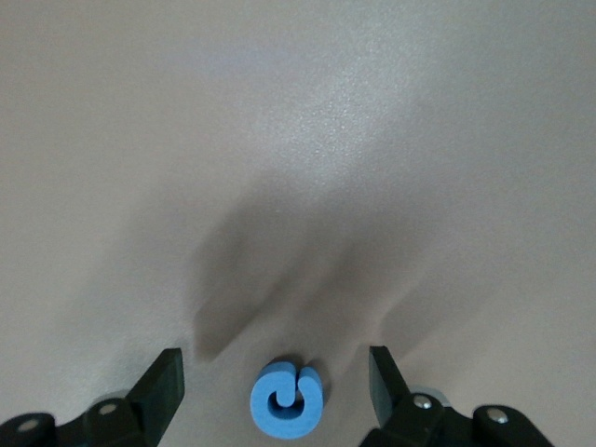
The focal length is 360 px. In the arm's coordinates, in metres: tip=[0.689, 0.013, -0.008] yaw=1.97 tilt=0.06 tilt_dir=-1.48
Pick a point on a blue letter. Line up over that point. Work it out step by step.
Blue letter: pixel (287, 400)
Spot straight below the gripper: (276, 356)
Error right in the image ≈ 0.006 m
Error up in the image ≈ -0.016 m
Image right, in the arm's axes = (cos(yaw), sin(yaw)) = (cos(1.97), sin(1.97)) = (-0.389, 0.921)
Image up, in the arm's axes = (-sin(yaw), cos(yaw)) = (-0.921, -0.389)
Move = error right * image right + error up * image up = 0.006 * (-0.389, 0.921) + (-0.016) * (-0.921, -0.389) = (0.012, 0.012) m
Target = tip + move = (0.689, 0.013) + (0.012, 0.012) = (0.701, 0.025) m
Distance to move = sqrt(0.012^2 + 0.012^2) = 0.017 m
Lined up before the move (within 0.02 m)? 0.017 < 0.02, so yes
